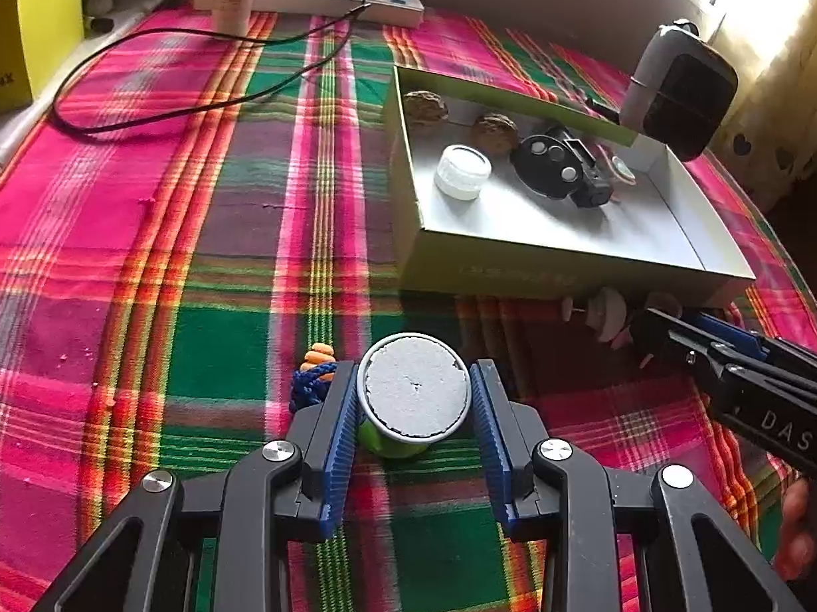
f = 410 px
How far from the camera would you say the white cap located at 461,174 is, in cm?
20.6 centimetres

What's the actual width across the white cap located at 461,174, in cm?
2.6 centimetres

